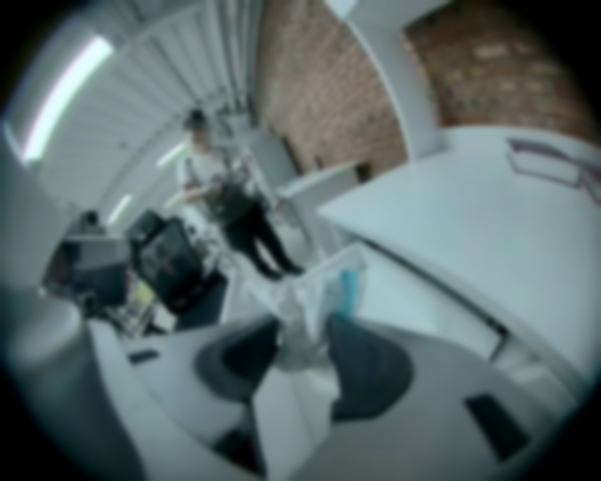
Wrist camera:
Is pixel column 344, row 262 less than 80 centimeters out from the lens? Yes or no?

yes

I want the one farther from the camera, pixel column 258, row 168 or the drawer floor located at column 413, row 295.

pixel column 258, row 168

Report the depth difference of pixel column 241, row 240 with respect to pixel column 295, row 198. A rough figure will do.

34 centimeters

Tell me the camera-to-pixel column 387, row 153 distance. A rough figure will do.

69 centimeters

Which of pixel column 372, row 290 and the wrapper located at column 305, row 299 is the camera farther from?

pixel column 372, row 290

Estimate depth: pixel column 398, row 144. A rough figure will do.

58 centimeters

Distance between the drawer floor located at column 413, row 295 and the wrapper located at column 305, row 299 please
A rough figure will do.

24 centimeters

